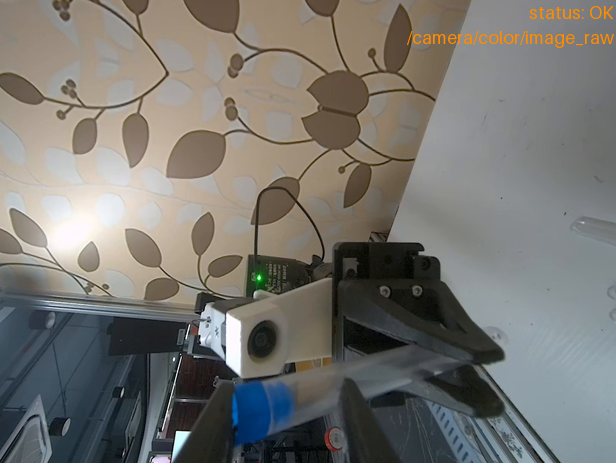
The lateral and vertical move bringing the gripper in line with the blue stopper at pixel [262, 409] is 0.6 centimeters to the left and 0.2 centimeters down.
